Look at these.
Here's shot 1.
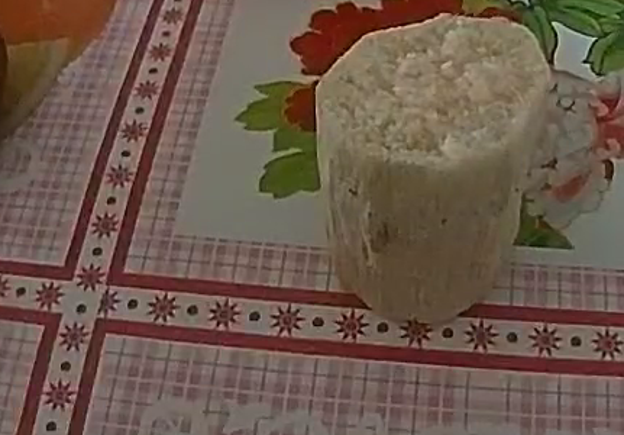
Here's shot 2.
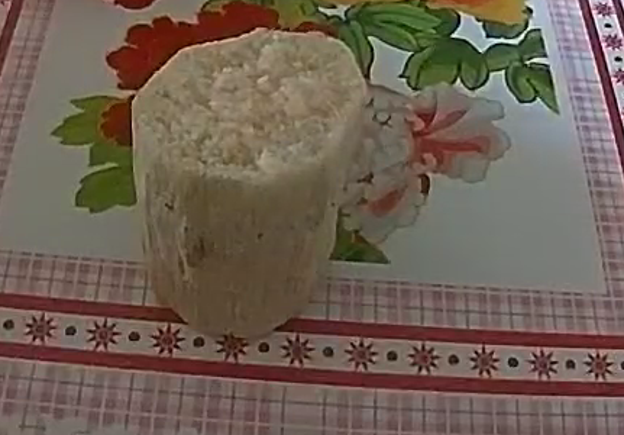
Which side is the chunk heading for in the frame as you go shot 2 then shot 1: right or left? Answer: Right
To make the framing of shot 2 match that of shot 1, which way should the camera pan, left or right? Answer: Left
